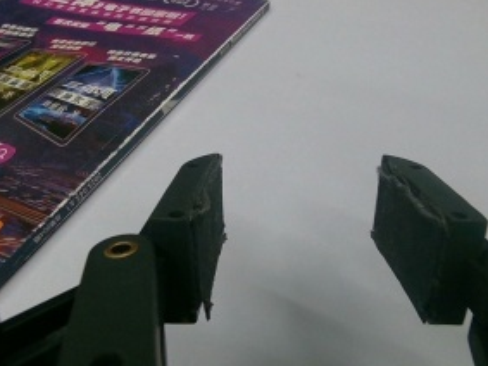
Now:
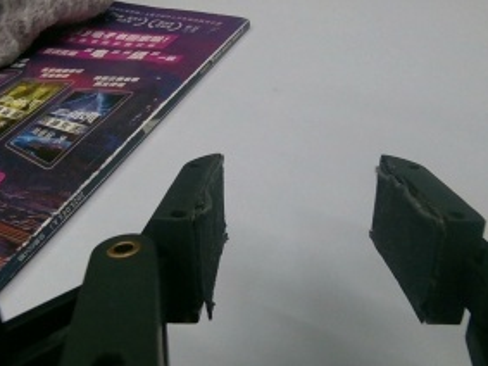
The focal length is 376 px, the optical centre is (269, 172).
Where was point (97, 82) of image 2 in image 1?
[111, 56]
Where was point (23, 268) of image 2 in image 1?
[39, 250]
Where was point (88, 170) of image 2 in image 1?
[106, 149]
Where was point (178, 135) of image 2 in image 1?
[198, 118]
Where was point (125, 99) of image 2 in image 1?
[141, 76]
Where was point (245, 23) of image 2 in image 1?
[266, 4]
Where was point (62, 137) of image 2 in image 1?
[76, 111]
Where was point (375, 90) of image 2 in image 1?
[401, 83]
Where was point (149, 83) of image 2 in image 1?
[166, 61]
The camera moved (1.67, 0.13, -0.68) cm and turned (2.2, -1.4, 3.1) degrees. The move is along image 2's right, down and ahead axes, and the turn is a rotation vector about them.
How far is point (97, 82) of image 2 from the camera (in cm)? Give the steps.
Same point in image 1: (111, 56)
Lens distortion: small
Without the rotation = (111, 56) rotated by (-2.2, 1.4, -3.1) degrees = (118, 81)
Parallax in x = 118 − 97 = 21 px
Pixels from centre = 118 − 269 = -151 px
Depth = (focal length × move right − pixels from centre × move ahead) ÷ parallax = (376 × 1.67 − (-151) × (-0.68)) ÷ 21 = (627.92 − 102.68) ÷ 21 = 525.24 ÷ 21 = 25.0 cm
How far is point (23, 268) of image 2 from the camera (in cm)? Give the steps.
Same point in image 1: (39, 250)
Lens distortion: small
Without the rotation = (39, 250) rotated by (-2.2, 1.4, -3.1) degrees = (54, 276)
Parallax in x = 54 − 23 = 31 px
Pixels from centre = 54 − 269 = -215 px
Depth = (focal length × move right − pixels from centre × move ahead) ÷ parallax = (376 × 1.67 − (-215) × (-0.68)) ÷ 31 = (627.92 − 146.2) ÷ 31 = 481.72 ÷ 31 = 15.5 cm
